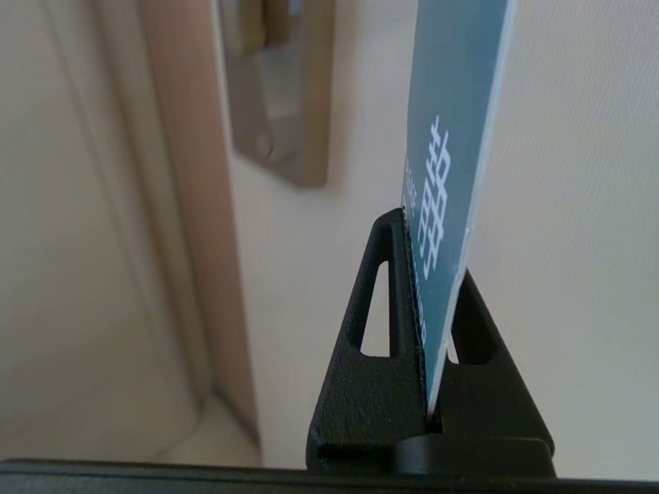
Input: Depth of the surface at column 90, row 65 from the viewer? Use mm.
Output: 554 mm
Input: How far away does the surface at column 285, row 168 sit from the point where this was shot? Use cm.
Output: 28.6 cm
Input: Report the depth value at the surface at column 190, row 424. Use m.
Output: 0.999 m
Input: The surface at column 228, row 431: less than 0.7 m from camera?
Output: No
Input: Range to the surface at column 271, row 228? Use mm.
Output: 372 mm
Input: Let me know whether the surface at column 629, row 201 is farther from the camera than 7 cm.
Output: Yes
